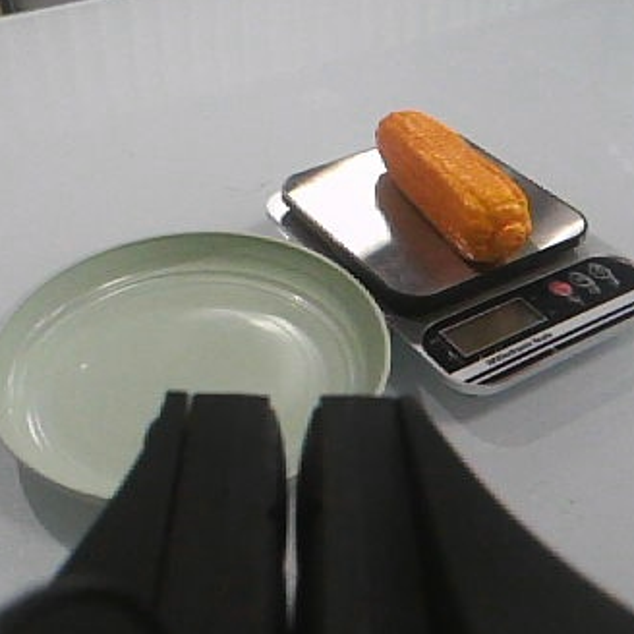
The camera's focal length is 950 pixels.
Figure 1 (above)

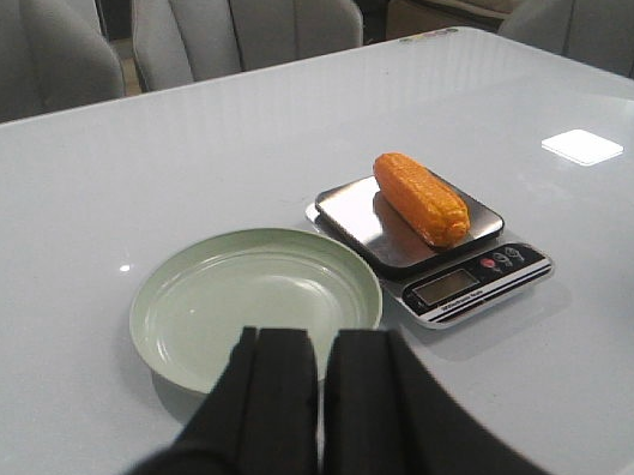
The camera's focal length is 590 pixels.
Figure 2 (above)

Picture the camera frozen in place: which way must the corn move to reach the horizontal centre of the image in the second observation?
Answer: Left
